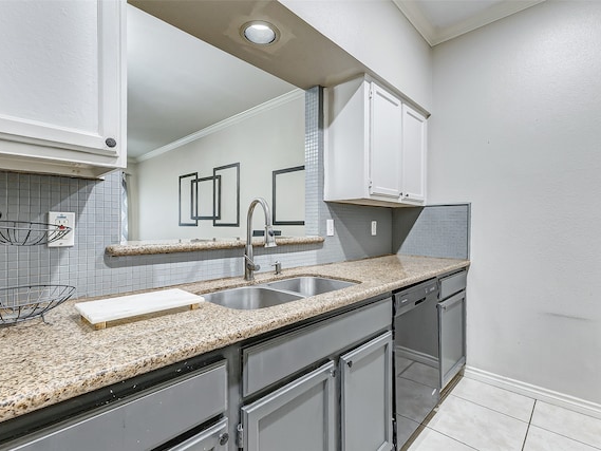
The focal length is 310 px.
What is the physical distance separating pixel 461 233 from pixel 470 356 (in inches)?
37.5

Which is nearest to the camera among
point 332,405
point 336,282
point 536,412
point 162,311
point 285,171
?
point 162,311

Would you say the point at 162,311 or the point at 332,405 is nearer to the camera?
the point at 162,311

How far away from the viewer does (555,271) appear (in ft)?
6.84

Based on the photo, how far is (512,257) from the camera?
2.25m

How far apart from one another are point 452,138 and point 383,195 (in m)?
0.91

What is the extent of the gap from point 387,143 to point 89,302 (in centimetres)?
192

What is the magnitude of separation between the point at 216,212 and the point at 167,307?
141 inches

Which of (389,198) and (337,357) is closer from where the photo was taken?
(337,357)

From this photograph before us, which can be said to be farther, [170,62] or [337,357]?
[170,62]

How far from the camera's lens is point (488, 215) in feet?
7.72

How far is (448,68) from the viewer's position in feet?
8.40

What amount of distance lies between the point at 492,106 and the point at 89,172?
8.51 feet

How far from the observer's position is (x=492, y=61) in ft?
7.69

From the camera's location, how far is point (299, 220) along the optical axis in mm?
3262

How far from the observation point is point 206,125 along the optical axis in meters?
4.40

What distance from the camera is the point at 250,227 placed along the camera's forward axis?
1576mm

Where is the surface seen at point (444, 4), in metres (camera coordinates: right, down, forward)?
(1.01, -1.56, 2.22)

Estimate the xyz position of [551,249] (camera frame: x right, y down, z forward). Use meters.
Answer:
(1.66, 0.16, 2.09)

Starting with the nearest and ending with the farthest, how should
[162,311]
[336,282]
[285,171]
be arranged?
[162,311] < [336,282] < [285,171]

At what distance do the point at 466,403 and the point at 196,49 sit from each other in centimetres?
322

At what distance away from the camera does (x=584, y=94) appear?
6.49 ft

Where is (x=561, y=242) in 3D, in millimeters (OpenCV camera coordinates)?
(1698, 110, 2057)
